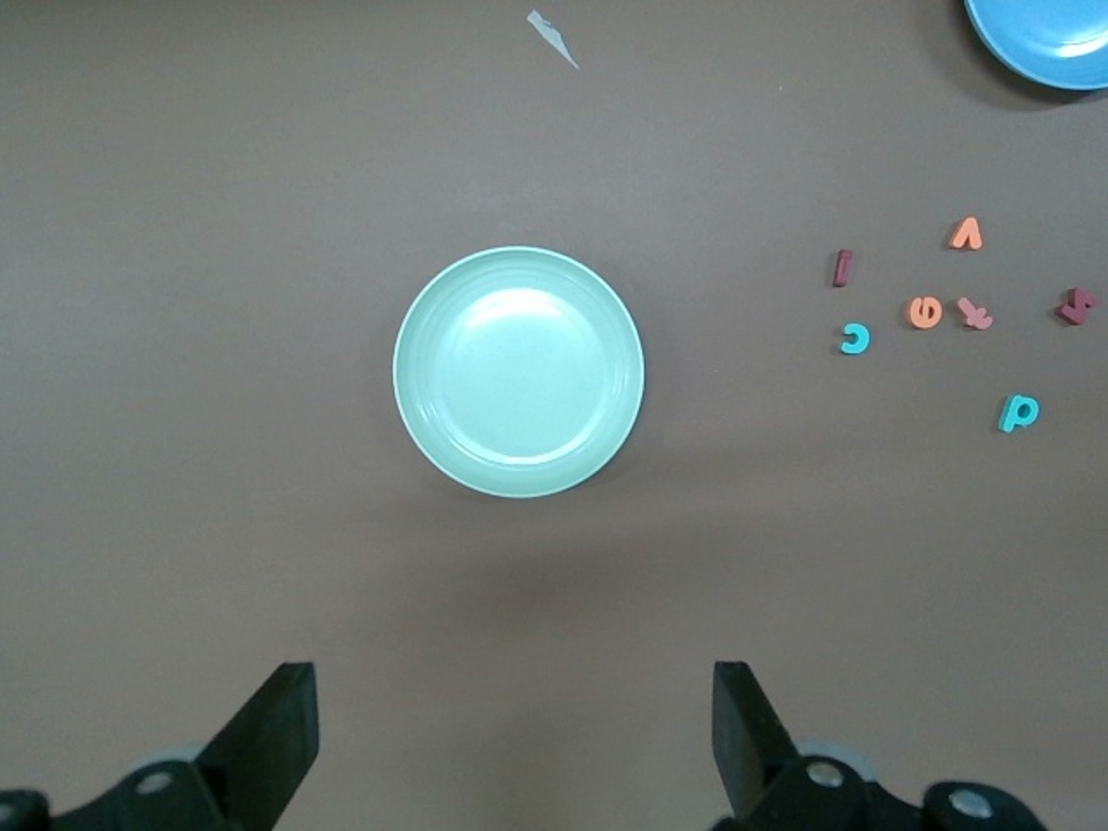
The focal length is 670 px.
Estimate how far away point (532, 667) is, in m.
0.589
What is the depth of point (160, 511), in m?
0.571
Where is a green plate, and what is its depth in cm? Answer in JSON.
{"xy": [516, 362], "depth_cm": 54.6}
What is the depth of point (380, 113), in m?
0.524
